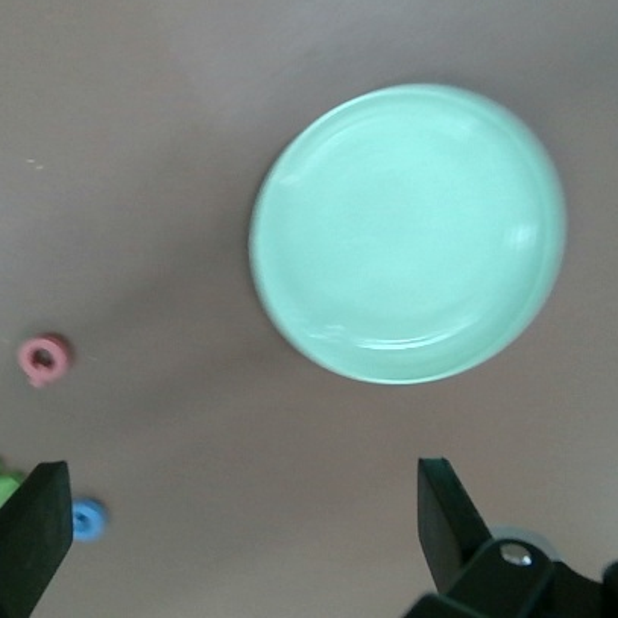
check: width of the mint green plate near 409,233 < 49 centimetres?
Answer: yes
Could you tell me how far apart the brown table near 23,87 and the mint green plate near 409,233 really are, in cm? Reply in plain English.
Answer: Taking depth into account, the brown table near 23,87 and the mint green plate near 409,233 are 27.0 centimetres apart.
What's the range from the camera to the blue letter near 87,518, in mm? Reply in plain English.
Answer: Looking through the camera, the blue letter near 87,518 is about 456 millimetres away.
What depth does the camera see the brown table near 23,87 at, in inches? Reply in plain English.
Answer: From the lens, the brown table near 23,87 is about 14.8 inches away.
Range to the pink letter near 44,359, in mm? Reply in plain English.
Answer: The depth of the pink letter near 44,359 is 426 millimetres.
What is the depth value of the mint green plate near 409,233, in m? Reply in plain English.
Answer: Seen from the camera, the mint green plate near 409,233 lies at a depth of 0.400 metres.
